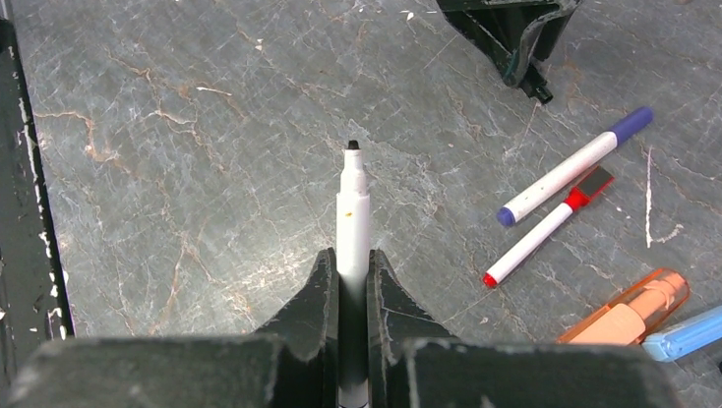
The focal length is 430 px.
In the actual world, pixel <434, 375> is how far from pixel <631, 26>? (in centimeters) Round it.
37 cm.
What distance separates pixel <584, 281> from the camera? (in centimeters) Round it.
26 cm.
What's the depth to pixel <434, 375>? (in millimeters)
33 mm.
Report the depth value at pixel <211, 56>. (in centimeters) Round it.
37 cm.
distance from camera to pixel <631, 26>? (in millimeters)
311 mm.
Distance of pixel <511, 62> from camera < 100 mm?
No.
